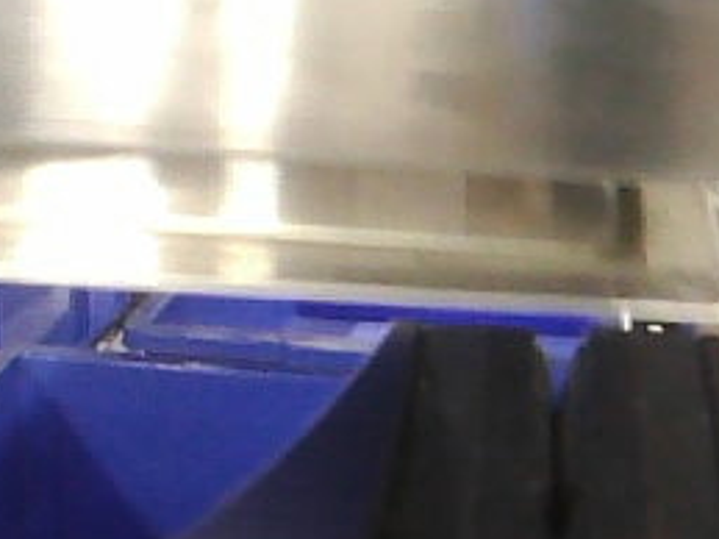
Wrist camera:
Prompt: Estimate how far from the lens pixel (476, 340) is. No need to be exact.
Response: 4 inches

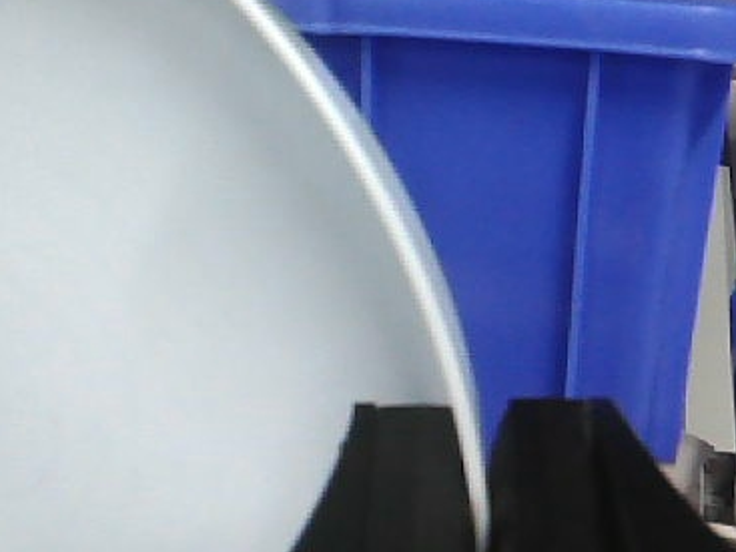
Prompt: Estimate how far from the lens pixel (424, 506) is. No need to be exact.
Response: 4 inches

